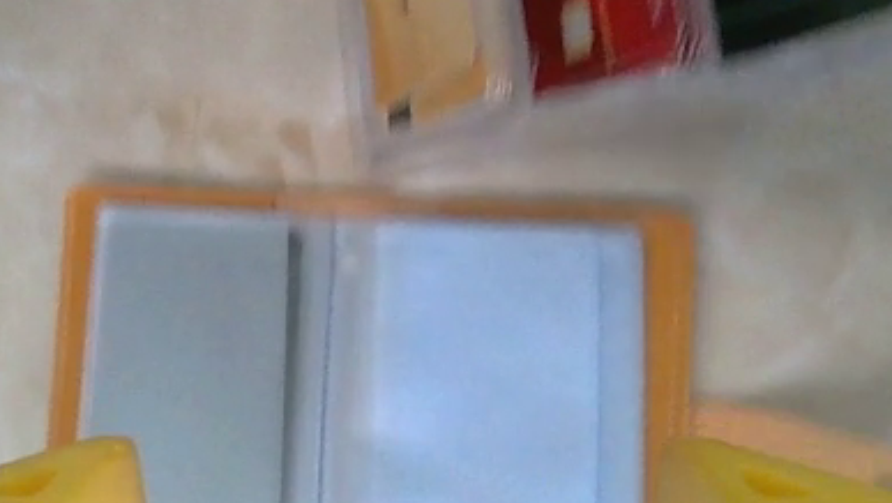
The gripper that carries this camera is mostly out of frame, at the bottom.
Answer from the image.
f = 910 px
How far must the end effector move forward until its tips are level with the tan credit card located at 427,56, in centimetres? Digits only.
Answer:
10.9
Forward gap along the approach axis between gripper tips and the card holder located at 397,407, in centimetres? Digits only.
Answer:
9.3
Is the card holder located at 397,407 within 3 centimeters of the gripper's line of approach? True or false?
Answer:
False.
